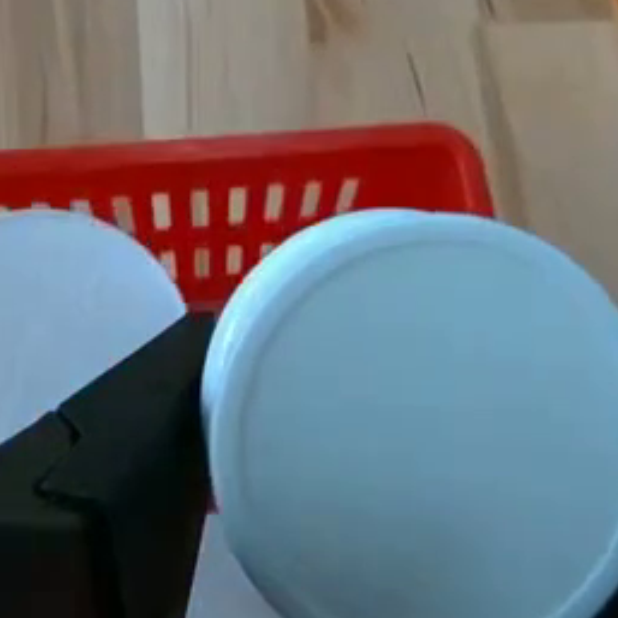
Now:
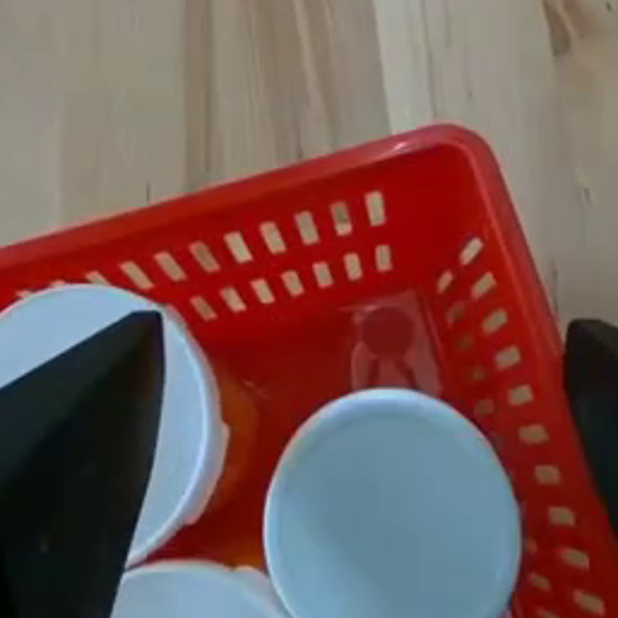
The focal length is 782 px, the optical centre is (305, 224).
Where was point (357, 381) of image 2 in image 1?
hidden
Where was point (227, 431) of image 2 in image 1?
moved
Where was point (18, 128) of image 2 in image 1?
out of view
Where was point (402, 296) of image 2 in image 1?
hidden
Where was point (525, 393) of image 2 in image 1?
hidden
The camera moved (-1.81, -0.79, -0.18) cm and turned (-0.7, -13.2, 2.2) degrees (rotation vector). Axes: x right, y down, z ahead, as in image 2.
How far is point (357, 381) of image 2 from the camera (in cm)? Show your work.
In image 1: hidden, so can't triangulate
Depth by eye: about 17.8 cm
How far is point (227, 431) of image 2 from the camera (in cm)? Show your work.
In image 1: it moved, so can't triangulate
Depth by eye: about 12.8 cm
